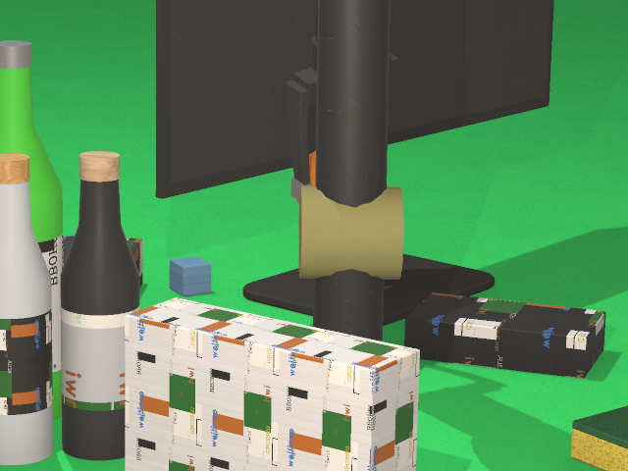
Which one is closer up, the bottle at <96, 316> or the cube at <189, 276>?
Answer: Closer: the bottle
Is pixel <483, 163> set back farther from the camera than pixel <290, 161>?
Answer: Yes
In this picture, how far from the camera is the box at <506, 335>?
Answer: Maybe 1.8m.
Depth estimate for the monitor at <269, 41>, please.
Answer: Somewhere near 1.9m.
